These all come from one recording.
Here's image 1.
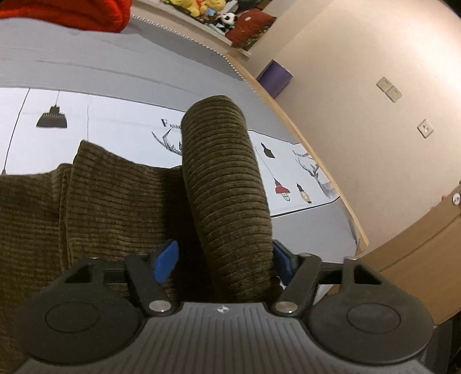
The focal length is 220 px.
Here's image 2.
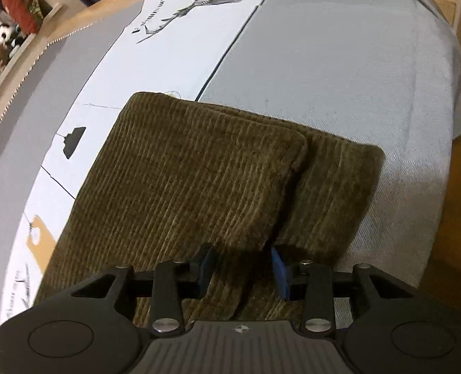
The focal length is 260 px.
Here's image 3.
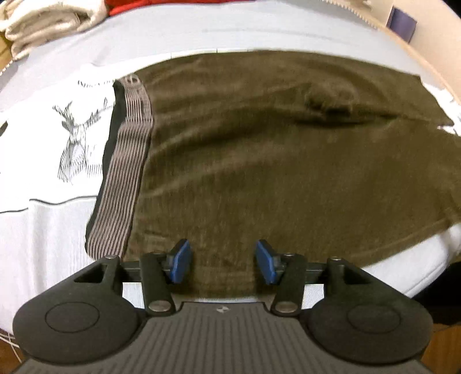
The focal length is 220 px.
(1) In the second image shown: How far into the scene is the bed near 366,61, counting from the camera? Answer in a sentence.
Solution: From where the picture was taken, the bed near 366,61 is about 19.3cm away.
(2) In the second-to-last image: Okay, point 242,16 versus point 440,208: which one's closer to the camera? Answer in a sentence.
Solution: Between point 242,16 and point 440,208, the one that comes first in depth is point 440,208.
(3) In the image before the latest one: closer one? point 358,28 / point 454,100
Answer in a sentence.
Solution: In the depth comparison of point 358,28 and point 454,100, the closer one is point 454,100.
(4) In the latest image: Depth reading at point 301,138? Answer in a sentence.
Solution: The distance between the lens and point 301,138 is 25.0cm.
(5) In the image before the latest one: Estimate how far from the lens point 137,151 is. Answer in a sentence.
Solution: The distance from the camera to point 137,151 comes out to 20.3cm.
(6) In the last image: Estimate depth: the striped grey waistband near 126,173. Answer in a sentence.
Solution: The striped grey waistband near 126,173 is at a depth of 21.2cm.
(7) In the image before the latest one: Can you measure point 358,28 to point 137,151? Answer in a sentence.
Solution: Point 358,28 and point 137,151 sit about 25.4cm from each other.
